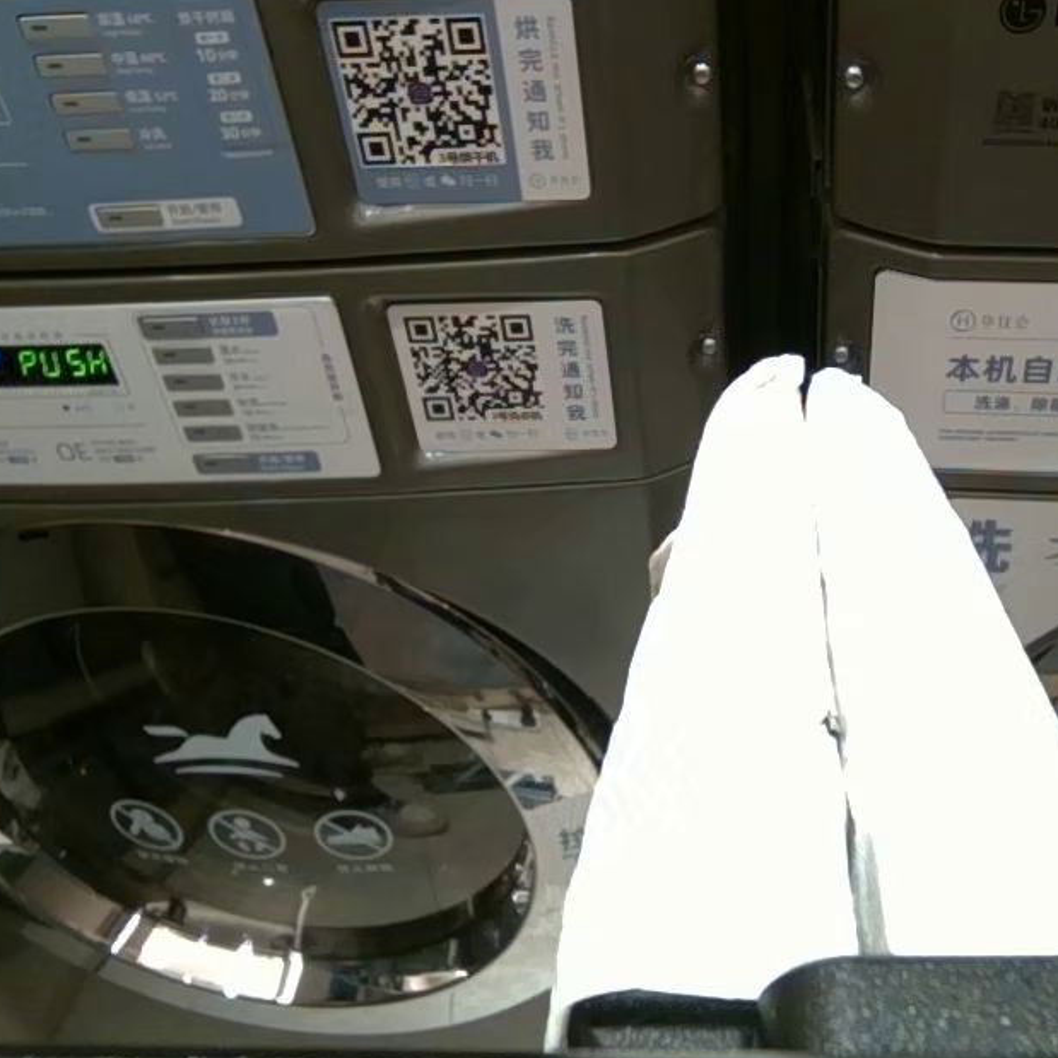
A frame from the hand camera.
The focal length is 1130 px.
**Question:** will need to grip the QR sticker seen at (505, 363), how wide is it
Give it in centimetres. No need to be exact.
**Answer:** Just about 10 cm.

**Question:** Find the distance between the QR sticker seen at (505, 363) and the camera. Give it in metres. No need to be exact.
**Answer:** That's 0.55 m.

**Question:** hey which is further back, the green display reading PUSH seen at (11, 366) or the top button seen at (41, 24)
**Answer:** The green display reading PUSH is further away.

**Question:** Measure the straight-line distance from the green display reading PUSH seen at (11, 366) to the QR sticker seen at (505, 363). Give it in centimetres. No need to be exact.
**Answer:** Around 24 cm, point to point.

